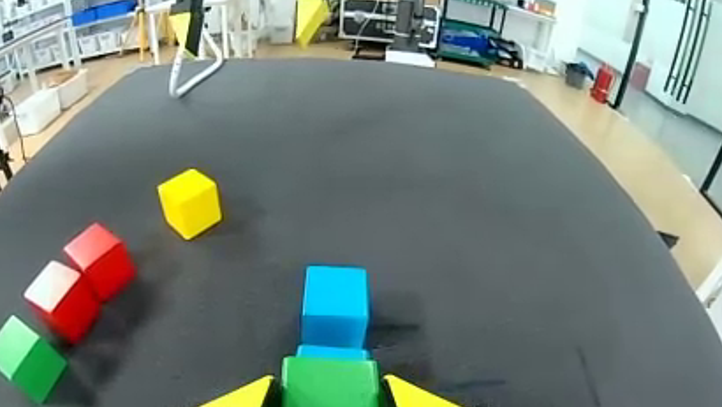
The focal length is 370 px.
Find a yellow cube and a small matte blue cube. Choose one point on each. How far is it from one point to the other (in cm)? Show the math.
Yellow cube: pixel (187, 196), depth ≈ 22.0 cm
Small matte blue cube: pixel (337, 293), depth ≈ 17.2 cm
Offset across the image ≈ 10.9 cm
Depth offset = 22.0 - 17.2 = 4.8 cm
Straight-line distance = √(offset across the image² + depth offset²) = √(10.9² + 4.8²) = 11.9 cm
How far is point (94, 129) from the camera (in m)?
0.357
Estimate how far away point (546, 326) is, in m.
0.198
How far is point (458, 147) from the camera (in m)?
0.349
